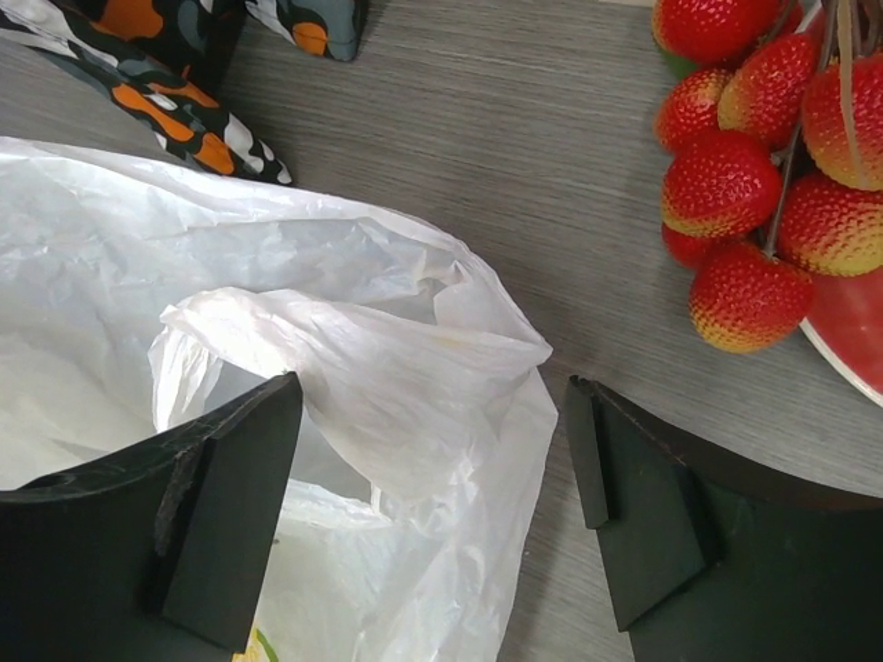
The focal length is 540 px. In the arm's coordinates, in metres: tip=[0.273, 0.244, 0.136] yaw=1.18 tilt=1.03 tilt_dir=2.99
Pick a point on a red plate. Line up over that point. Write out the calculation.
Red plate: pixel (845, 323)
Where the gripper would land: (433, 395)
Error right in the image: about 0.125 m
Error up in the image: about 0.027 m
Image right, in the arm's axes = (cos(yaw), sin(yaw)) = (cos(1.18), sin(1.18)) = (0.381, 0.925)
Image up, in the arm's axes = (-sin(yaw), cos(yaw)) = (-0.925, 0.381)
Move = error right * image right + error up * image up = 0.125 * (0.381, 0.925) + 0.027 * (-0.925, 0.381) = (0.023, 0.126) m
New position = tip + move = (0.273, 0.244) + (0.023, 0.126) = (0.296, 0.370) m
Distance to move = sqrt(0.023^2 + 0.126^2) = 0.128 m
Lined up to begin with (within 0.02 m)? 0.128 >= 0.02, so no
